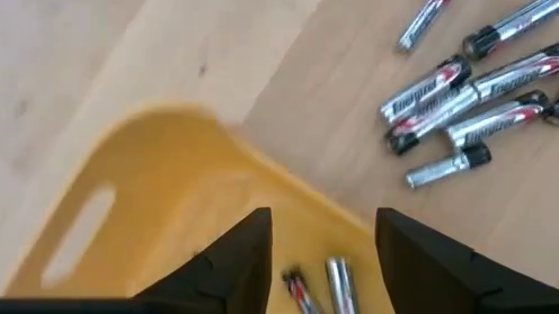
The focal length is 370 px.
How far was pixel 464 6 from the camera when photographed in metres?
0.19

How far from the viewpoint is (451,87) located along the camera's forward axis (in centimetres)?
18.2

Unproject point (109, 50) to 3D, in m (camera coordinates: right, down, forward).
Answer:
(-0.101, -0.064, 0.222)

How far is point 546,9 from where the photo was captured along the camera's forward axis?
0.18 meters

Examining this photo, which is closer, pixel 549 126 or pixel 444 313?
pixel 444 313

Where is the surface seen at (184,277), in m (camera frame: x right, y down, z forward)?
(-0.017, 0.021, 0.064)

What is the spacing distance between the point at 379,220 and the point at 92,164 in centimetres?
10.1

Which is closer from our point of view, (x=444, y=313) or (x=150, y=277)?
(x=444, y=313)

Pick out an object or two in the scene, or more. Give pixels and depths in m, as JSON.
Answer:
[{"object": "yellow tray", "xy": [171, 187], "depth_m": 0.190}]

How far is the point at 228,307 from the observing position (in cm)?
6.1

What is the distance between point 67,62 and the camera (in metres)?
0.23

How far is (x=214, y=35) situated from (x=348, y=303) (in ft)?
0.54

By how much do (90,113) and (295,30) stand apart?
0.13 m

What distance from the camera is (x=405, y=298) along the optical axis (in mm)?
85

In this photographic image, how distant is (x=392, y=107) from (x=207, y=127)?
0.09 meters

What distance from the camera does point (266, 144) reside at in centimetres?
20.2

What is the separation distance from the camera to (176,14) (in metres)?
0.22

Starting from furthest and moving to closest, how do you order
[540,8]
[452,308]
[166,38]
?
[166,38]
[540,8]
[452,308]
